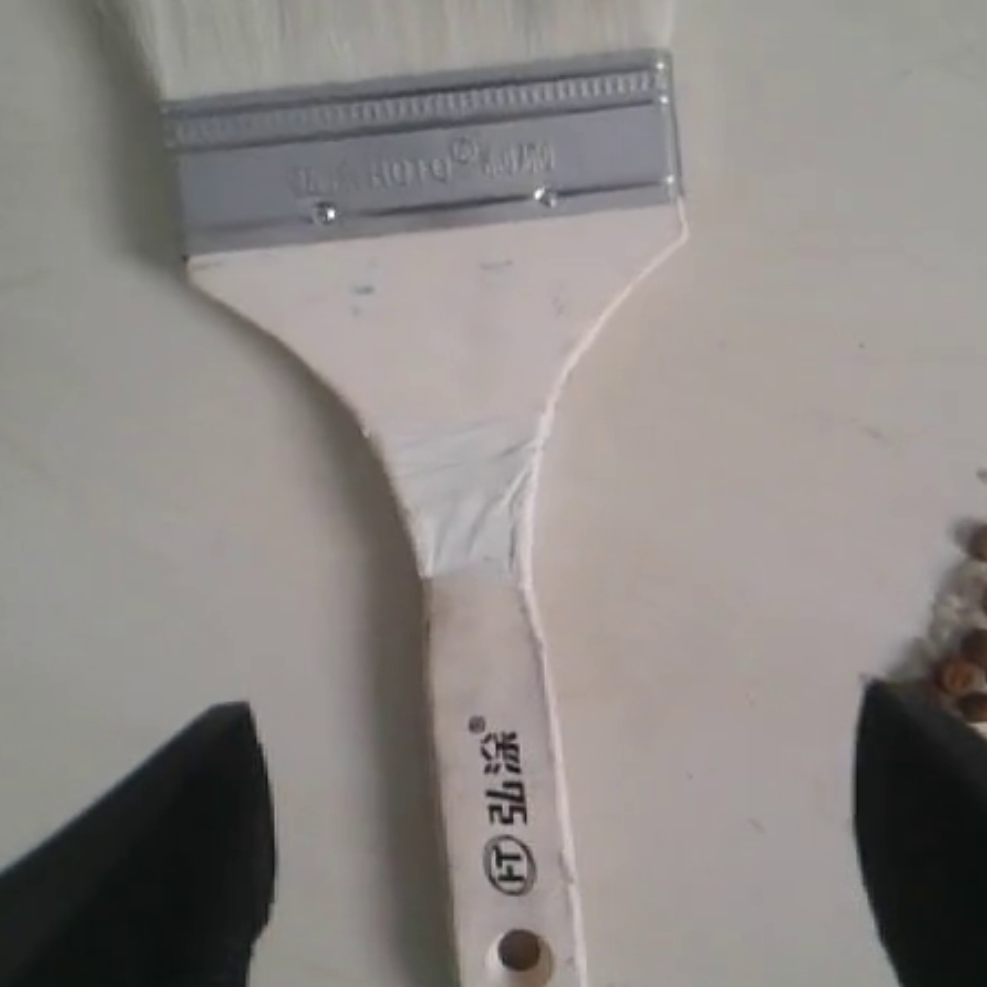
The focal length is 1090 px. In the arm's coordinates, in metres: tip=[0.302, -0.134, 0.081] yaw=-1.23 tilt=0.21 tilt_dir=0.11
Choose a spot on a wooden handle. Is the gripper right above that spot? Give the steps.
Wooden handle: pixel (518, 941)
Where the gripper would land: (532, 571)
Offset right in the image ≈ -0.003 m
Offset up in the image ≈ -0.074 m
Image right, in the arm's axes = (cos(yaw), sin(yaw)) = (cos(-1.23), sin(-1.23)) = (0.334, -0.942)
Image up, in the arm's axes = (-sin(yaw), cos(yaw)) = (0.942, 0.334)
Move = offset right · image right + offset up · image up = -0.003 · (0.334, -0.942) + (-0.074) · (0.942, 0.334) = (-0.071, -0.022) m
New position = tip + move = (0.302, -0.134) + (-0.071, -0.022) = (0.231, -0.156) m
Length of the move = √((-0.071)² + (-0.022)²) = 0.074 m
Lined up (within 0.02 m)? 0.074 ≥ 0.02, so no
